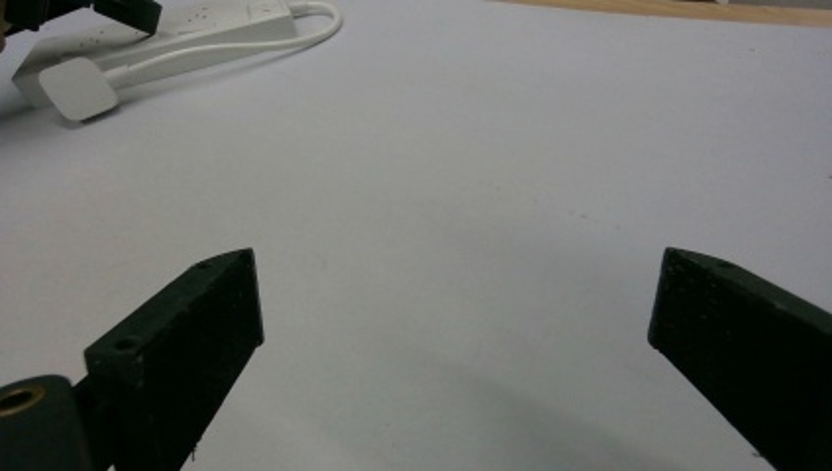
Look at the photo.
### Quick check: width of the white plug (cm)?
4 cm.

